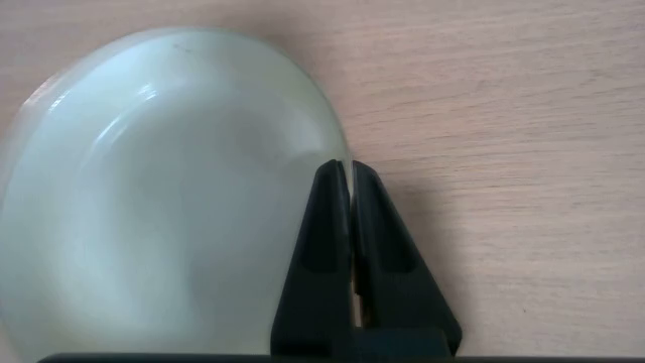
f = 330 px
- more distant: the surface at x=530, y=20 or the surface at x=489, y=223: the surface at x=530, y=20
- closer to camera (the surface at x=269, y=200 vs the surface at x=115, y=16): the surface at x=269, y=200
- range the surface at x=273, y=15 to the surface at x=316, y=32: 3.6 cm
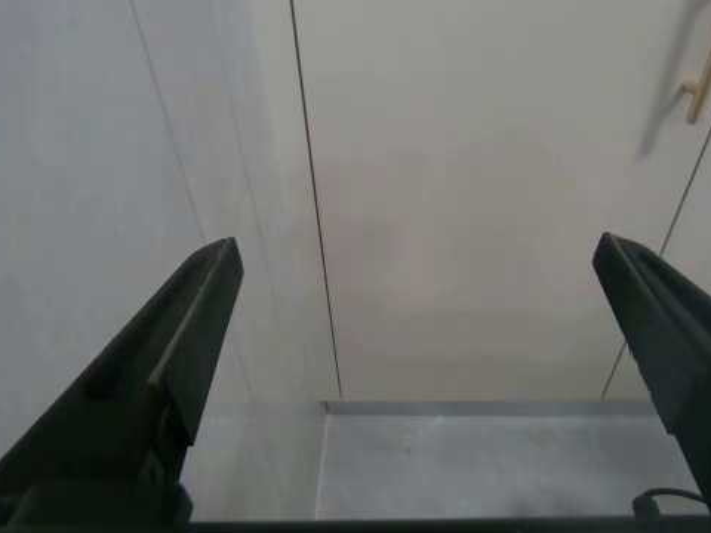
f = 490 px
- more distant: the surface at x=531, y=213 or the surface at x=356, y=28: the surface at x=531, y=213
- closer to camera (the surface at x=511, y=57 vs the surface at x=449, y=209): the surface at x=511, y=57
- range the surface at x=531, y=213 to the surface at x=356, y=28: 25.2 cm
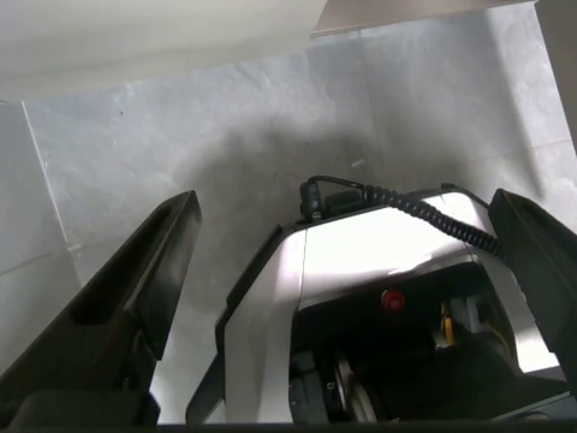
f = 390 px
- more distant: the surface at x=41, y=119 or the surface at x=486, y=238: the surface at x=41, y=119
- closer to camera (the surface at x=189, y=342 vs the surface at x=266, y=89): the surface at x=266, y=89
- range the surface at x=486, y=238 to the surface at x=41, y=119: 65.9 cm
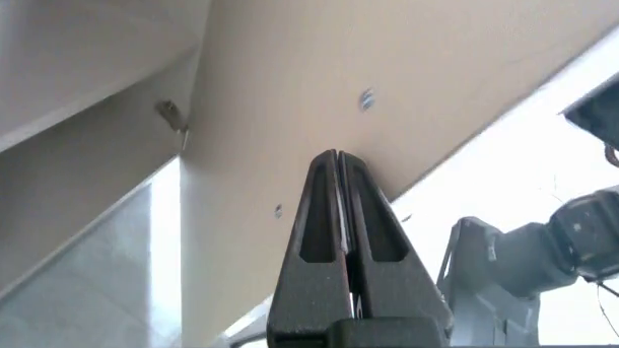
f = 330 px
- more distant: the surface at x=61, y=208 or the surface at x=548, y=257: the surface at x=61, y=208
- closer to camera (the surface at x=588, y=223 vs the surface at x=58, y=207): the surface at x=588, y=223
- range the surface at x=61, y=208 to the surface at x=96, y=294: 18.1 cm
